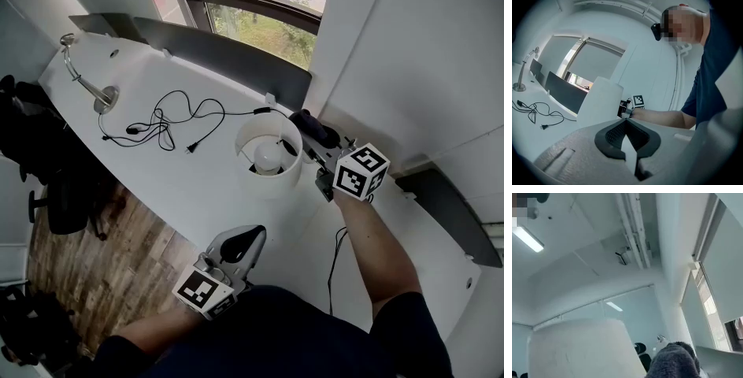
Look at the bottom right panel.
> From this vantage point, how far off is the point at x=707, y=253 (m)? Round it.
0.83 metres
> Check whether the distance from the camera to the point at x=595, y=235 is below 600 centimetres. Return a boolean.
true
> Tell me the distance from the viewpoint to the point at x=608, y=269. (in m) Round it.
3.54 metres
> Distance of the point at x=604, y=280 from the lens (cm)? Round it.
344 centimetres
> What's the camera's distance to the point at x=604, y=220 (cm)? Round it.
304 centimetres
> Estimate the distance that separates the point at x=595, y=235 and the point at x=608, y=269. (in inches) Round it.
37 inches
